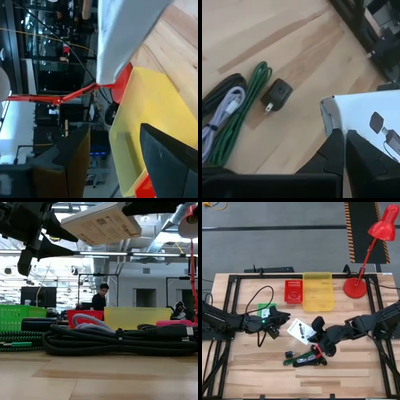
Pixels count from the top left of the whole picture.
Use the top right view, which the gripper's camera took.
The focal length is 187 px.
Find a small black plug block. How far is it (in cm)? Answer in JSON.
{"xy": [278, 93], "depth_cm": 28.3}
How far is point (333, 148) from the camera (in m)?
0.08
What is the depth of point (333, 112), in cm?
11.6
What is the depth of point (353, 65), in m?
0.49
